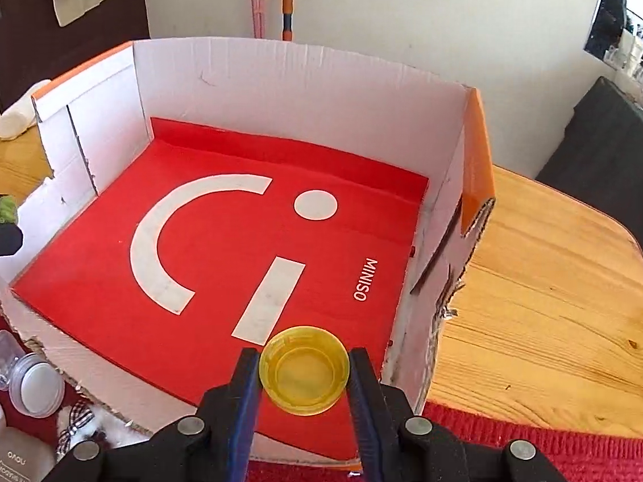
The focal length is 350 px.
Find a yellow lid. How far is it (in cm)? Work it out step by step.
Position in the image: (305, 376)
Edge pixels: (304, 325), (304, 416)
Span in the image = 416 - 325 = 91 px
Physical span ≈ 3.1 cm
Depth = focal length × physical span / span in the image = 350 × 3.1 / 91 = 11.9 cm
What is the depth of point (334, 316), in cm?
18.9
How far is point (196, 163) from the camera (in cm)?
26.7
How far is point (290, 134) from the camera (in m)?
0.245
